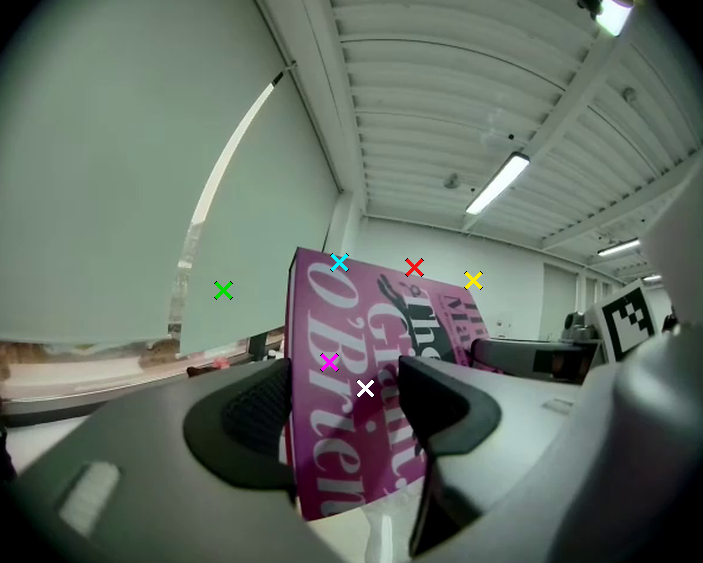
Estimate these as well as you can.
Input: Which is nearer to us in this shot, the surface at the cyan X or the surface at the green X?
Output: surface at the cyan X
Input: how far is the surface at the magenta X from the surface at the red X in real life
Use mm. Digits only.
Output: 3359
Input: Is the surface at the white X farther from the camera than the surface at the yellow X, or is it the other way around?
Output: surface at the yellow X
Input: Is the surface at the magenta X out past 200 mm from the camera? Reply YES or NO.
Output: NO
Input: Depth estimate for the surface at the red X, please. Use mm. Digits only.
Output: 3219
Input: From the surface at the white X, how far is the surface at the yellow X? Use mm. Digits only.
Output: 3732
